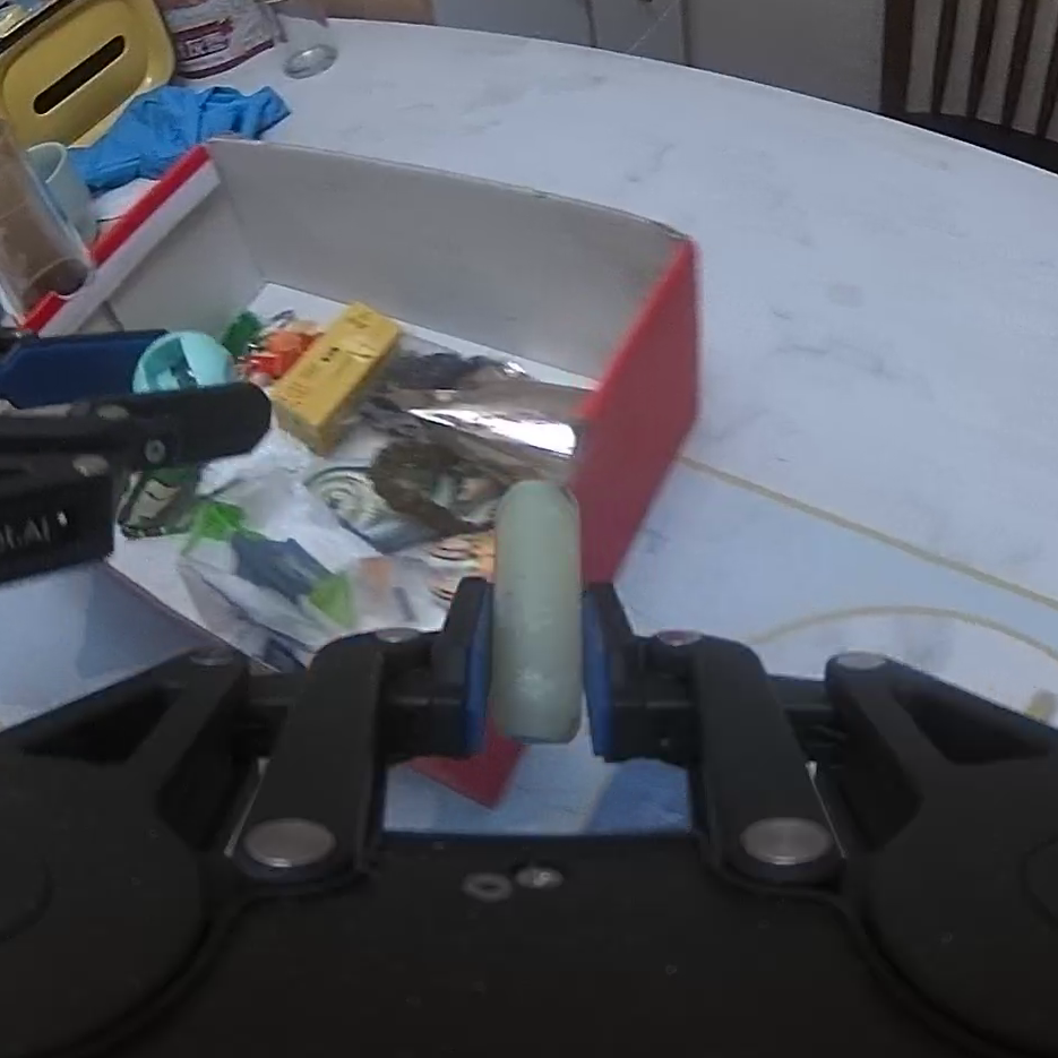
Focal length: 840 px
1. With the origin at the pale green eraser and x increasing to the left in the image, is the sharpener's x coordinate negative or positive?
positive
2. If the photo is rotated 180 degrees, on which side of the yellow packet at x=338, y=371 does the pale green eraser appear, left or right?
left
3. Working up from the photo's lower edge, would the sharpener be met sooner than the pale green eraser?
no
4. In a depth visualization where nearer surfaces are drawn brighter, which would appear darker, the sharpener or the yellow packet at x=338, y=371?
the yellow packet
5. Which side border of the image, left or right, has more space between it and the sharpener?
right
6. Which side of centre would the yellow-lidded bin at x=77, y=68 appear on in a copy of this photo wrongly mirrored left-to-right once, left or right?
right
